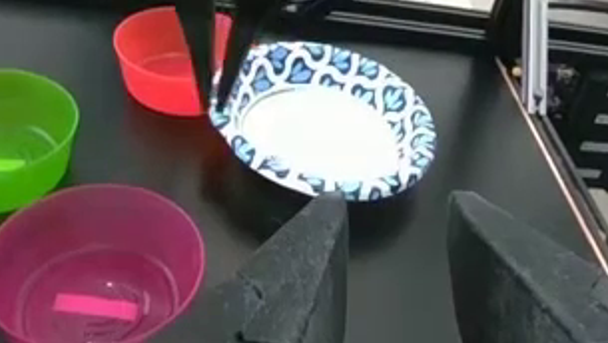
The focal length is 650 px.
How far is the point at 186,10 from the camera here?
1.111 ft

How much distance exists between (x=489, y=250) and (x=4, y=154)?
0.483 m

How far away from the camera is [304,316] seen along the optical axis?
0.218ft

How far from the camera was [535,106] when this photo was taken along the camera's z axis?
0.685 meters

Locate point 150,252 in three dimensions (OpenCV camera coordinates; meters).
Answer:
(-0.101, 0.052, 0.439)

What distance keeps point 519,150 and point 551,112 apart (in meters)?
0.245

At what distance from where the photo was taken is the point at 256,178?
0.524 meters

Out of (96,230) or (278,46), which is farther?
(278,46)

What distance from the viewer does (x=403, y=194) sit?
540 mm

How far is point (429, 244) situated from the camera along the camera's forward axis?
50.0 centimetres

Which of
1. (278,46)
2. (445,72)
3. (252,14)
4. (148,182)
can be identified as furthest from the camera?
(445,72)

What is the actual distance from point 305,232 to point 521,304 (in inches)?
1.17

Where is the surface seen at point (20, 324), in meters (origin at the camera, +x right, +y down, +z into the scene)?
(-0.161, 0.086, 0.386)

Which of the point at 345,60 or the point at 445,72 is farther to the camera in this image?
the point at 445,72

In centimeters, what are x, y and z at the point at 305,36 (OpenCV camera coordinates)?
(0.2, -15.3, 72.1)

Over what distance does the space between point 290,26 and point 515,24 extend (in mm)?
267

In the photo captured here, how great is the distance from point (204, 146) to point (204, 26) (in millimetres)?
207

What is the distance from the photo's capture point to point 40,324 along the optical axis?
0.391 metres

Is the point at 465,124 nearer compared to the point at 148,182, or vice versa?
the point at 148,182

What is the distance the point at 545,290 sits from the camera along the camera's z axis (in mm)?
70

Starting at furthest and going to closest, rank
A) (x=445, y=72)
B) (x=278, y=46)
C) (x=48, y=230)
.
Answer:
(x=445, y=72)
(x=278, y=46)
(x=48, y=230)

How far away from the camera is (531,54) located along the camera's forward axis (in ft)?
2.311
